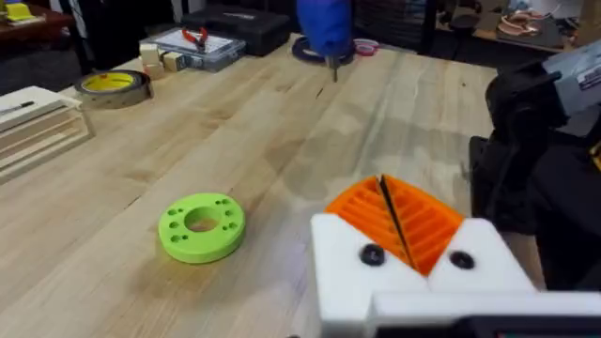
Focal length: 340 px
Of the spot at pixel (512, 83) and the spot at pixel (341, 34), the spot at pixel (512, 83) is lower.
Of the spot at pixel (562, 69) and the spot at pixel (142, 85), the spot at pixel (562, 69) is higher.
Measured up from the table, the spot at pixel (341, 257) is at 19.9 centimeters.
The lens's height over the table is 28.4 centimeters.
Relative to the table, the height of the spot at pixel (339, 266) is 19.8 centimeters.
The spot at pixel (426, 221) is 19.1 centimeters above the table.
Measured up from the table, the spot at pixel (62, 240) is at 0.0 centimeters.
